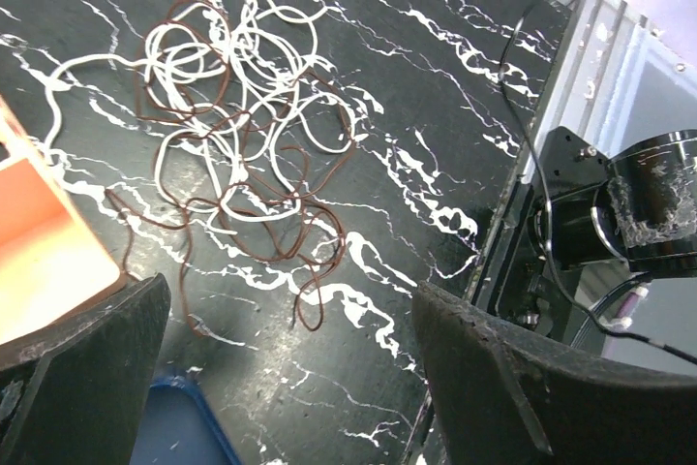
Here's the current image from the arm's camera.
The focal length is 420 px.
**Question:** how much left or right till im lined up with the dark blue tray at [179, 438]
Measure in cm.
**Answer:** Looks like 6.8 cm to the left.

**Question:** how much left or right till im lined up with the orange tray at [3, 262]
Measure in cm.
**Answer:** Looks like 17.0 cm to the left.

**Question:** Give the along-axis distance from the fingertip plane to the orange tray at [3, 262]. Measure in cm.
**Answer:** Roughly 6.4 cm.

